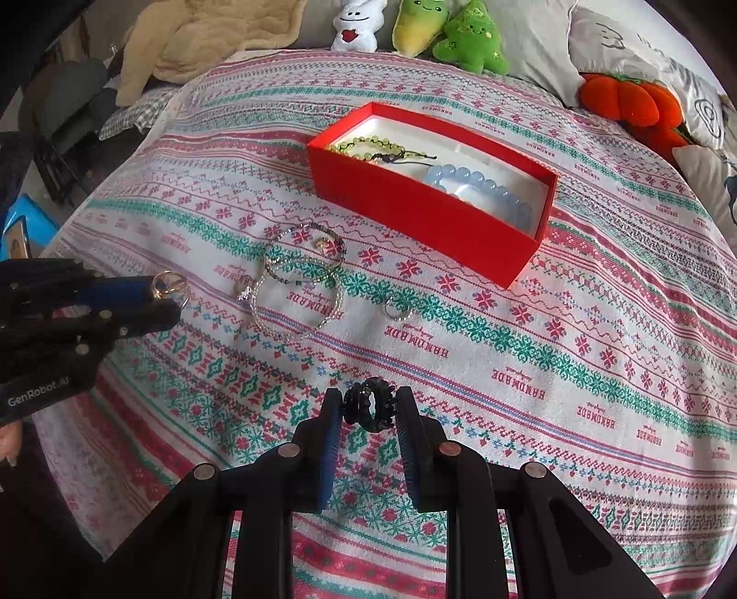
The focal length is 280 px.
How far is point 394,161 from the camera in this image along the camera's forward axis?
0.196 metres

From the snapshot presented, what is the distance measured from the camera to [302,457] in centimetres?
7.1

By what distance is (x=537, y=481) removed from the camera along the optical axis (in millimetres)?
57

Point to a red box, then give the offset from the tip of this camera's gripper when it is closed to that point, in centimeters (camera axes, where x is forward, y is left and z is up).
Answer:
(429, 221), offset (5.6, -4.0, 10.7)

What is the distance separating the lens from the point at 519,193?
0.590ft

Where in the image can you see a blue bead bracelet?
(483,184)

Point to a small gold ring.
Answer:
(323, 243)

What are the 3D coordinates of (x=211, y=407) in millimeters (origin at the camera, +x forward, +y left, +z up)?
(154, 100, -52)

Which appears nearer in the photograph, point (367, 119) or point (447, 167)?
point (447, 167)

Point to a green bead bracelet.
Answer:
[369, 145]

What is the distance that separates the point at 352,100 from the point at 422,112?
4.15 inches

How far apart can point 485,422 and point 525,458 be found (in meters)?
0.038

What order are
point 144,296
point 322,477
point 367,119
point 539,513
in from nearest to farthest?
point 539,513 < point 322,477 < point 144,296 < point 367,119

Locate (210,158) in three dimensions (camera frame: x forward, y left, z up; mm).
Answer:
(252, 186, 193)

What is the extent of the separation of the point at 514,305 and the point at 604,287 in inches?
3.99

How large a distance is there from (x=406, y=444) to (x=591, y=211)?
32.0cm

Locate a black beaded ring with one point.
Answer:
(369, 405)

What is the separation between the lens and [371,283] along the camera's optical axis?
19.4cm

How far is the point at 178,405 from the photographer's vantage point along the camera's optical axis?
0.148 metres

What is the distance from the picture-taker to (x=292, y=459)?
7.0cm

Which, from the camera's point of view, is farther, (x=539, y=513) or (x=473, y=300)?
(x=473, y=300)

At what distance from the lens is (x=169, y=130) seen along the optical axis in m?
0.311

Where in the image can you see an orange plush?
[630, 103]
